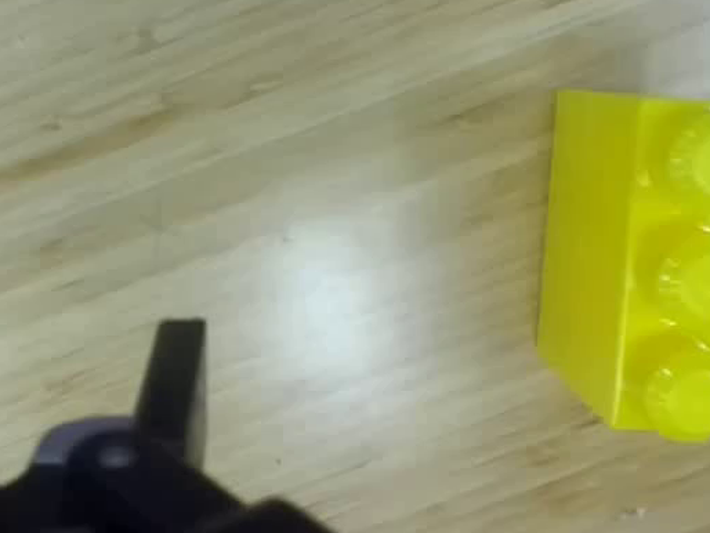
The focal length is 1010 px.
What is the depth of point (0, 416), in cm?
37.0
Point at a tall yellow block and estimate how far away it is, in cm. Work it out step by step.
Position in the image: (658, 158)
Edge pixels: (634, 428), (664, 99)
Size in pixels = √((664 − 634)² + (428 − 99)²) = 330 px
Physical size ≈ 9.4 cm
Depth = focal length × physical size ÷ size in pixels = 1010 × 9.4 ÷ 330 = 28.8 cm
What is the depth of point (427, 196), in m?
0.36
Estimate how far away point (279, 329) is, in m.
0.37
